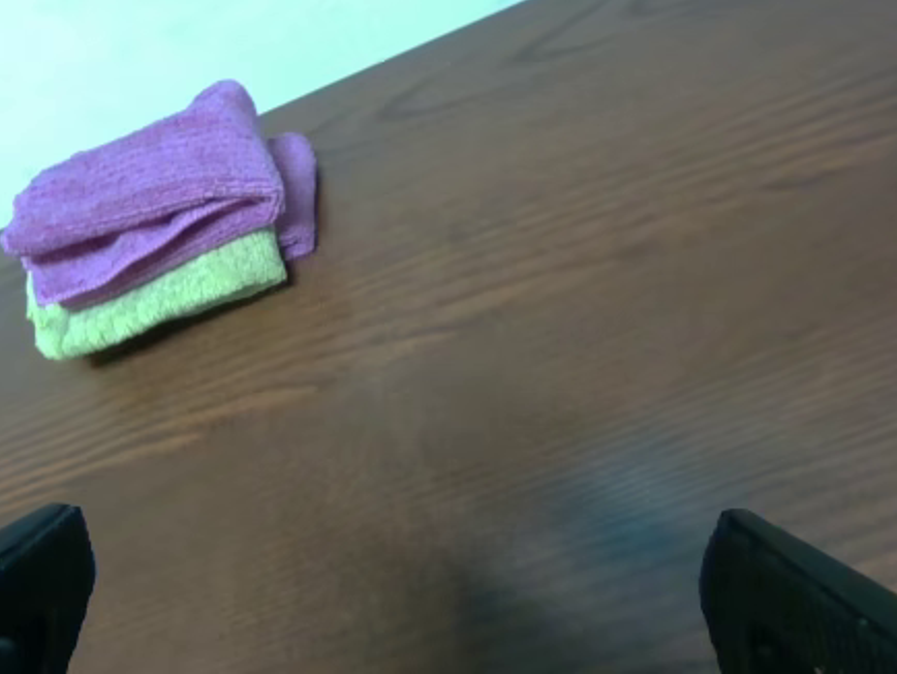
Distance from the fingertips to the purple cloth at (158, 197): 30 cm.
With respect to the fingers, the lime-green microfiber cloth at (240, 269) is located on the left.
In the pointing direction, the distance still to close between the jaws and the lime-green microfiber cloth at (240, 269) is 28 cm.
